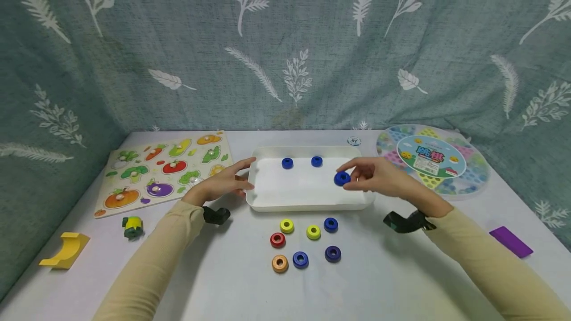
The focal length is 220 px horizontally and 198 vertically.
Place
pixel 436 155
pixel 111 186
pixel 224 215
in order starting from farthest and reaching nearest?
pixel 436 155 > pixel 111 186 > pixel 224 215

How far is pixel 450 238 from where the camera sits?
284 millimetres

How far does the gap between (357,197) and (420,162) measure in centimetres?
20.7

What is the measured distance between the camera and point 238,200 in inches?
18.61

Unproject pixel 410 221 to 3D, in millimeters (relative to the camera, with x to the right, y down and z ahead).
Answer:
(180, 103, 331)

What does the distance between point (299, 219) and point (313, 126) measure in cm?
33.1

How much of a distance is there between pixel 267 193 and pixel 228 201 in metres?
0.087

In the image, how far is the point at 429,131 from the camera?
636 millimetres

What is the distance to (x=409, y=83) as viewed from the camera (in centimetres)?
58.4

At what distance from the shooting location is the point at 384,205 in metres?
0.475

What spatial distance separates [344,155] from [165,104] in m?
0.512

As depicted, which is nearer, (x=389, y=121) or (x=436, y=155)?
(x=436, y=155)

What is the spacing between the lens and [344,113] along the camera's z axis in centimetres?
63.8

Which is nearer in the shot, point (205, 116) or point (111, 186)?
point (111, 186)

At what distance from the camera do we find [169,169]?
535 mm

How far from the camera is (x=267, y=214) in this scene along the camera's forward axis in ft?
1.509

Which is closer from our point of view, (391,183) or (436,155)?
(391,183)

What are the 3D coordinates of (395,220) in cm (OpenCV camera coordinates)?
(16.3, 10.6, 34.4)

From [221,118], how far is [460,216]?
23.25 inches

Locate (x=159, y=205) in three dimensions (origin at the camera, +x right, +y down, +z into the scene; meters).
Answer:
(-0.285, 0.106, 0.461)

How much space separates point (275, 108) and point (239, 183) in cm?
28.7

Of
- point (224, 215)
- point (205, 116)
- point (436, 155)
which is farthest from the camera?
point (205, 116)

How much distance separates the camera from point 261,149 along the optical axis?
1.890ft
